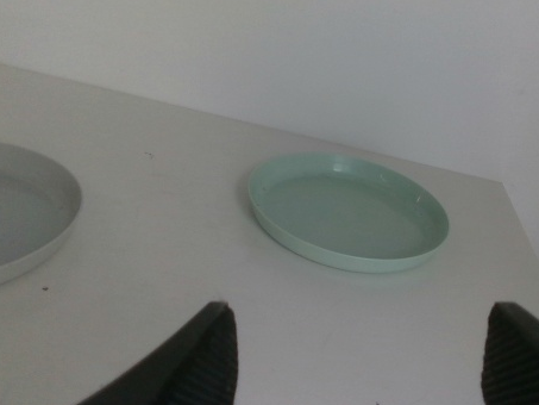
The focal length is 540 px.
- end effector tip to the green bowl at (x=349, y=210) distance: 395 millimetres.
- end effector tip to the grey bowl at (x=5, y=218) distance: 360 millimetres.
